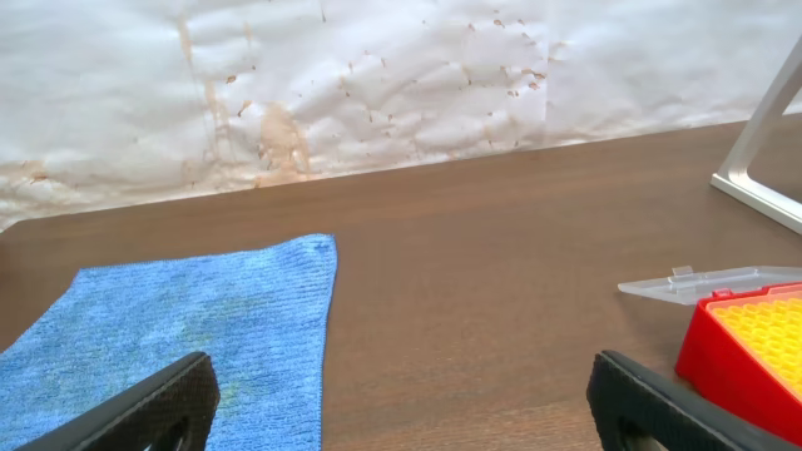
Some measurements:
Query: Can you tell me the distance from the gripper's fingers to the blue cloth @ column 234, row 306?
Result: About 327 mm
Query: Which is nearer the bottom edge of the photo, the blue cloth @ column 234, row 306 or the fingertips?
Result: The fingertips
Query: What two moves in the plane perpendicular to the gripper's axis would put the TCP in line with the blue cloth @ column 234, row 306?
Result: Left 165 mm / down 165 mm
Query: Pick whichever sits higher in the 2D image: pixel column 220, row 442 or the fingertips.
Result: The fingertips
